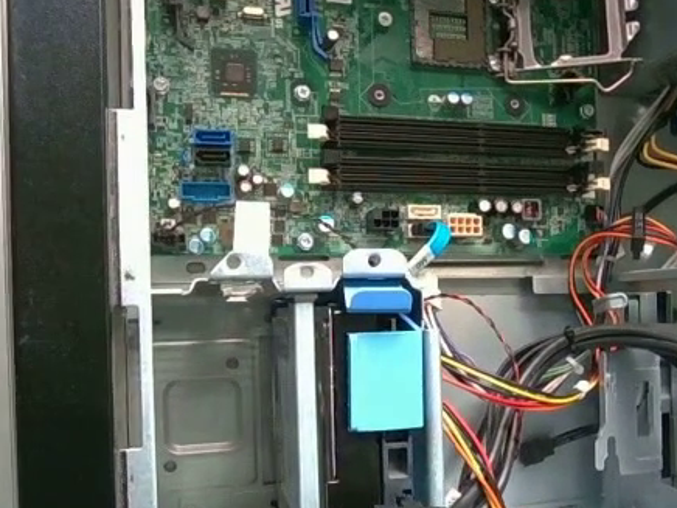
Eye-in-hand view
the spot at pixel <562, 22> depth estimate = 33 cm.
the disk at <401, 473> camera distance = 16 cm.
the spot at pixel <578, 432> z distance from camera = 32 cm.
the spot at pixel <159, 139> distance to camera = 29 cm.
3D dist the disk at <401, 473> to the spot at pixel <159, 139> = 19 cm.
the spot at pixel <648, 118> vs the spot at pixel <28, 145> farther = The spot at pixel <648, 118>.
